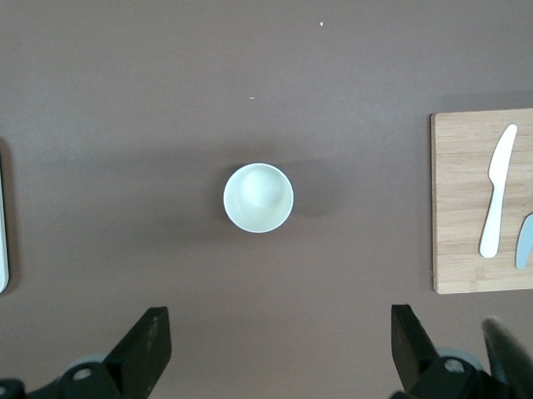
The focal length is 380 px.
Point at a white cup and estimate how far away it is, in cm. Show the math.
Pixel: (258, 197)
Edge pixels: (224, 198), (293, 198)
Apparent size = 293 - 224 = 69 px
Physical size ~ 8.1 cm
Distance = focal length * physical size / apparent size = 380 * 8.1 / 69 = 44.6 cm
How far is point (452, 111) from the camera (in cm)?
48.5
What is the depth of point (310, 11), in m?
0.469
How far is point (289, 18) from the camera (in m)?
0.469
